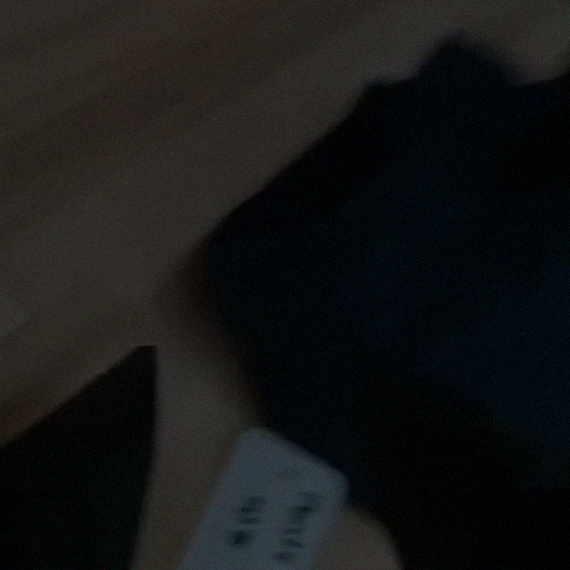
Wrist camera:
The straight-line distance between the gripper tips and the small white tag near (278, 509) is 2.8in.
